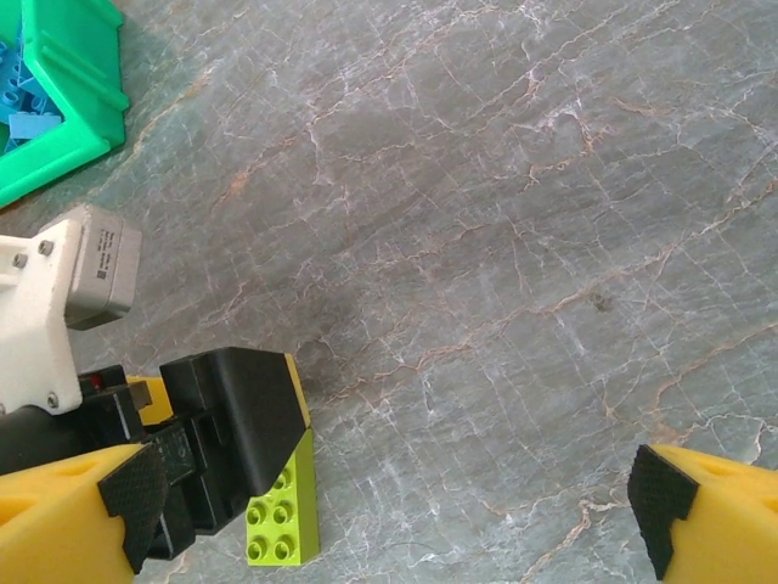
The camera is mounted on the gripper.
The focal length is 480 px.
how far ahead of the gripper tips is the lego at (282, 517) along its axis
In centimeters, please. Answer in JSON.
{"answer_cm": 9.5}
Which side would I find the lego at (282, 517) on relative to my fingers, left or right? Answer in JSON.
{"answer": "left"}
